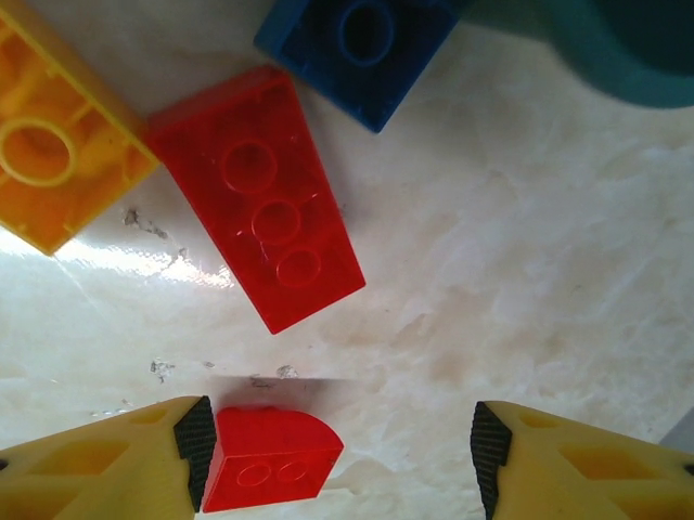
**Question:** Robot self-check: advance 89 mm in gripper direction; still short of the blue brick at 363,48?
A: No
B: Yes
**Answer:** A

**Question:** In this wrist-cam shot, is the orange-yellow brick at 49,152 right of the fingers?
A: Yes
B: No
**Answer:** B

**Question:** How far back from the lens is the larger red brick at 260,202?
A: 801 mm
B: 104 mm
C: 205 mm
D: 405 mm
**Answer:** B

**Question:** For the fingers to point straight at the larger red brick at 260,202, how much horizontal and vertical travel is needed?
A: 20 mm right, then 40 mm up
B: 20 mm left, then 40 mm down
C: 20 mm left, then 40 mm up
D: 20 mm right, then 40 mm down
**Answer:** C

**Question:** The distance from the gripper fingertips to the small red rounded brick at 266,455 is what?
A: 114 mm
B: 72 mm
**Answer:** B

**Question:** For a straight-on approach to the blue brick at 363,48, what lateral and vertical repositioning does the gripper need first?
A: 4 mm right, then 74 mm up
B: 4 mm right, then 74 mm down
**Answer:** A

